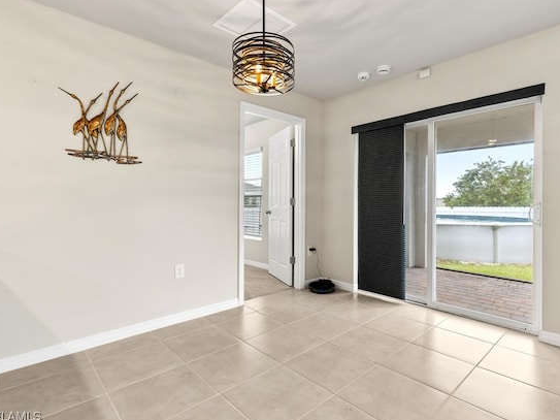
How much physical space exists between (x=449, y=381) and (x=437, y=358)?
285mm

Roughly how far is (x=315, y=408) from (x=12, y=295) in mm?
2084

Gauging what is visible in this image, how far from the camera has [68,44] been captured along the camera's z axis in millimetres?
2396

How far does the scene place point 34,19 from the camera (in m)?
2.27

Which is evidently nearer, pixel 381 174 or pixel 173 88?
pixel 173 88

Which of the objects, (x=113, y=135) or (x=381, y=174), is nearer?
(x=113, y=135)

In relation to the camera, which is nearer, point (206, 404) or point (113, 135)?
point (206, 404)

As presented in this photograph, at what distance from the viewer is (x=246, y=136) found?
5721 mm

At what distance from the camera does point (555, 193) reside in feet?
7.59

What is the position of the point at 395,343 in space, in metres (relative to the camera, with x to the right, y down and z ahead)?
(0.90, 1.03, 2.40)

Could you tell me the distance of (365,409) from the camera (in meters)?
1.64

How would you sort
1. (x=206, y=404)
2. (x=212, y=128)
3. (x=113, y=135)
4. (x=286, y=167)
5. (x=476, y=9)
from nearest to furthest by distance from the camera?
(x=206, y=404) → (x=476, y=9) → (x=113, y=135) → (x=212, y=128) → (x=286, y=167)

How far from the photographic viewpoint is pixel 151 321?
2.80 meters

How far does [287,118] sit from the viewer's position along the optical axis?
382cm

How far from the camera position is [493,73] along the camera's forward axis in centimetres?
265

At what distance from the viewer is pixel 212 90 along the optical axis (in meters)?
3.14

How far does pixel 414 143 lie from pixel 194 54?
240 centimetres

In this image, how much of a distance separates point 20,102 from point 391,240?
3.39 metres

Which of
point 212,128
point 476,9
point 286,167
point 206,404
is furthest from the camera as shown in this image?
point 286,167

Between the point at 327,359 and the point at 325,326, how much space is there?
0.59 metres

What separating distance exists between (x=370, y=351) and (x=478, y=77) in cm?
255

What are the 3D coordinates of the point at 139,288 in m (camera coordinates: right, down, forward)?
(-1.17, 0.66, 2.74)

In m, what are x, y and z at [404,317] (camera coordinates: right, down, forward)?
(1.20, 1.03, 2.94)
